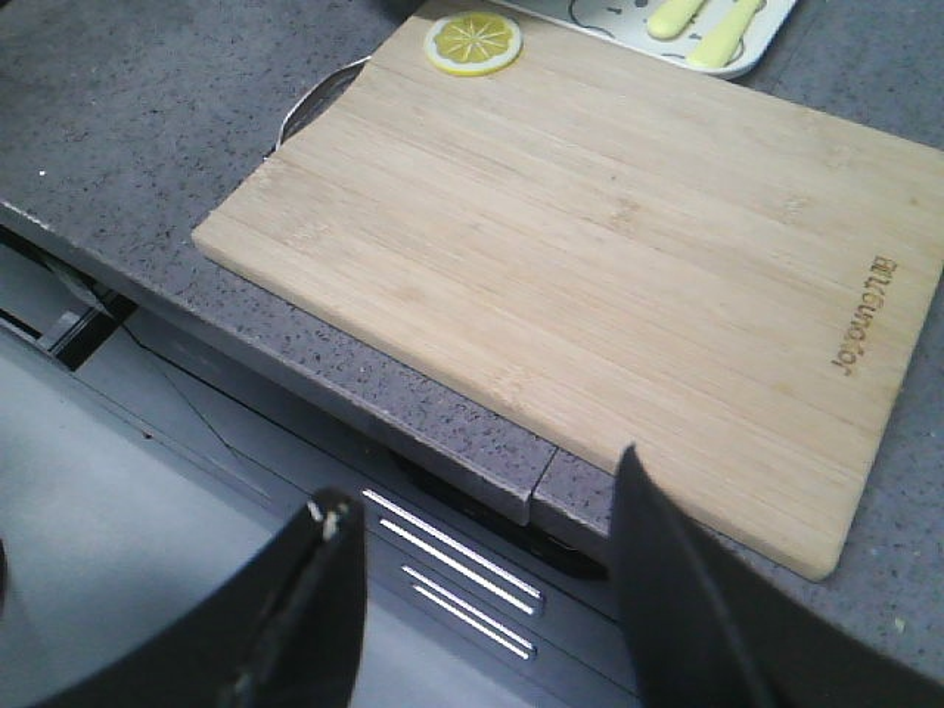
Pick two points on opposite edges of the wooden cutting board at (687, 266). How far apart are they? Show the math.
True size ~ 32.1 cm
Edge pixels: (349, 88), (901, 379)
Size in the image = sqrt((901 - 349)**2 + (379 - 88)**2) = 624 px
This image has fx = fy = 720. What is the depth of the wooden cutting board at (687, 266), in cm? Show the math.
Distance = focal length * true size / size in the image = 720 * 32.1 / 624 = 37.0 cm
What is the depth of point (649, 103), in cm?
40.7
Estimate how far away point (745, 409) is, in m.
0.308
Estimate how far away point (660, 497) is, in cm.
10.2
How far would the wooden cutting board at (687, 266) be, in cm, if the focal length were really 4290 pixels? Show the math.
Distance = focal length * true size / size in the image = 4290 * 32.1 / 624 = 220.7 cm
